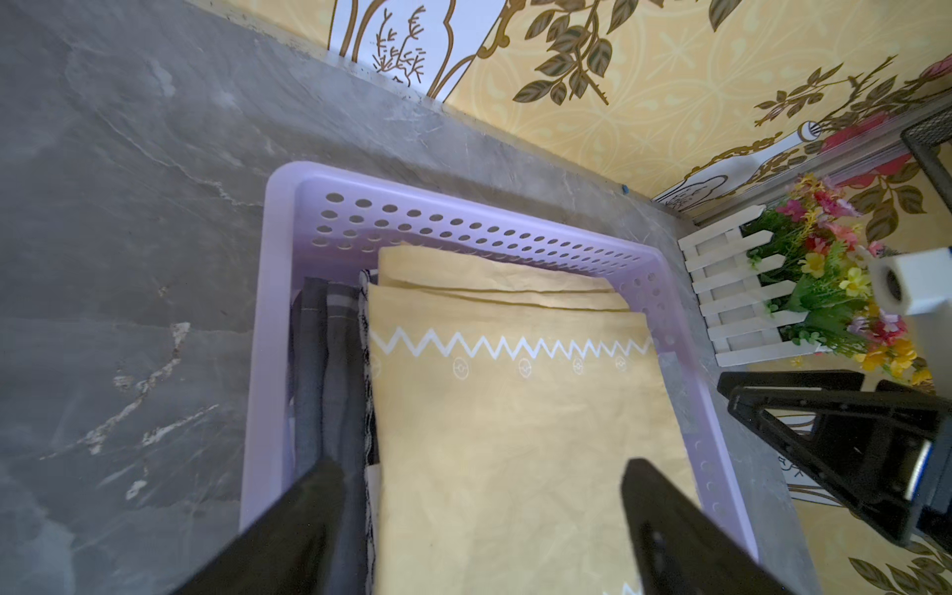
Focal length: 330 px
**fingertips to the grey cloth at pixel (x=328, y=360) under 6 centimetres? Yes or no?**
No.

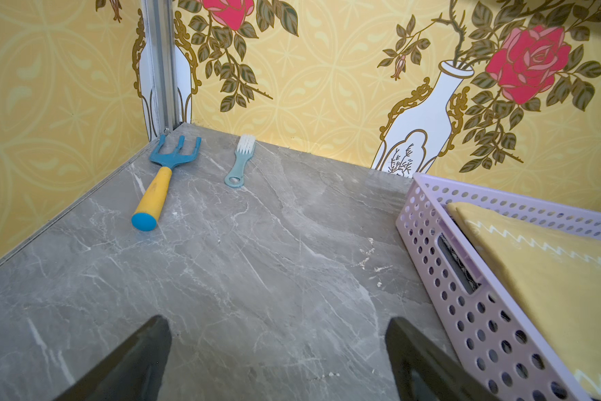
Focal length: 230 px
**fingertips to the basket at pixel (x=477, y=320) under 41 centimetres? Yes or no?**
Yes.

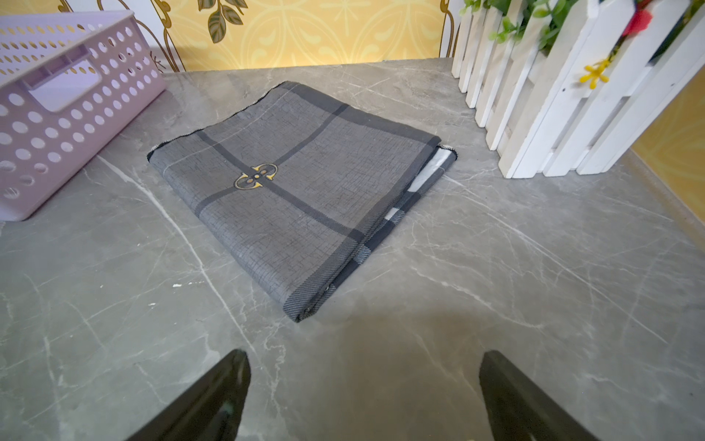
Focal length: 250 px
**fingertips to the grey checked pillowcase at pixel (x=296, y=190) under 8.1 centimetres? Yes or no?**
No.

